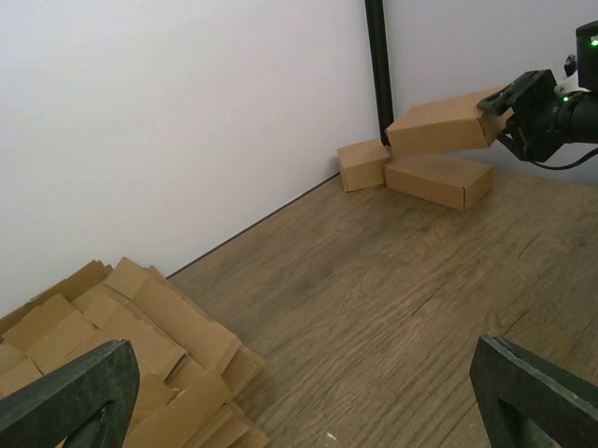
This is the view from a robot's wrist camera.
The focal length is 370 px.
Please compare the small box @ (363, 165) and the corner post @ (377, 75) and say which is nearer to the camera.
the small box

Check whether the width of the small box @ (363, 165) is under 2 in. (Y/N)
N

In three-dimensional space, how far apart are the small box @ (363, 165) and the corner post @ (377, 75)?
29.1 cm

